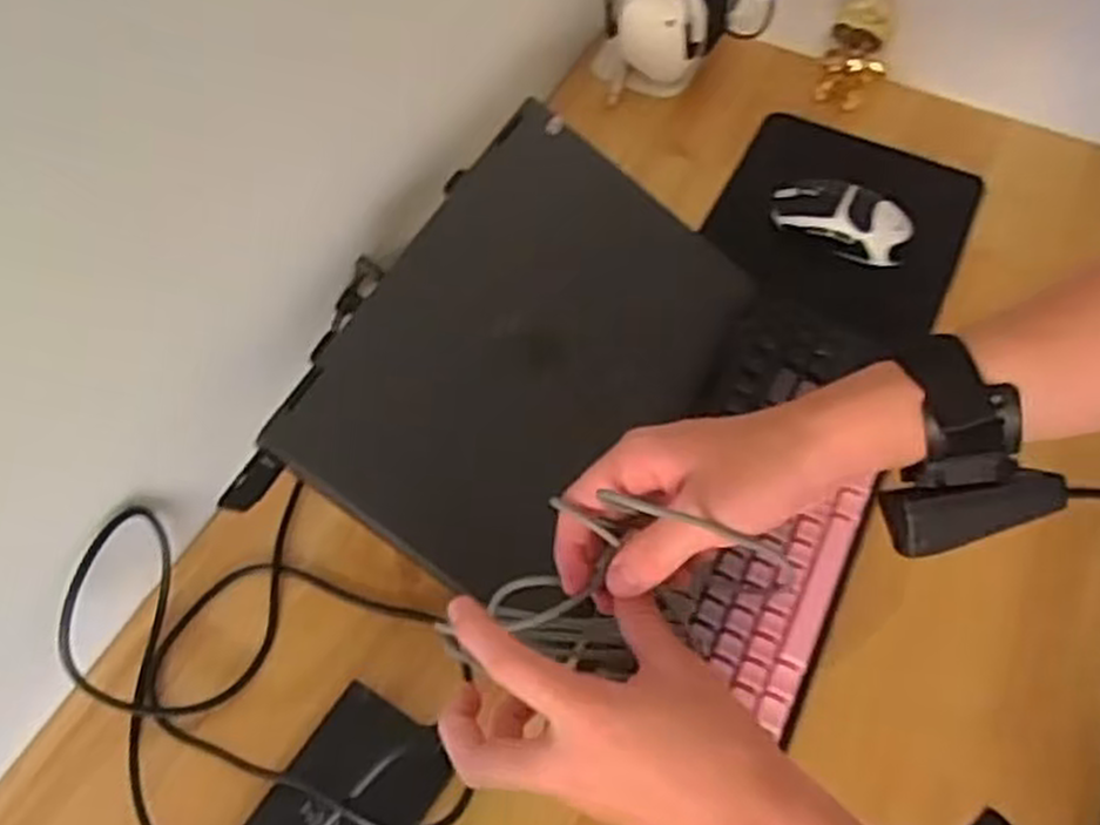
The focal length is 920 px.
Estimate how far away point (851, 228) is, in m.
0.805
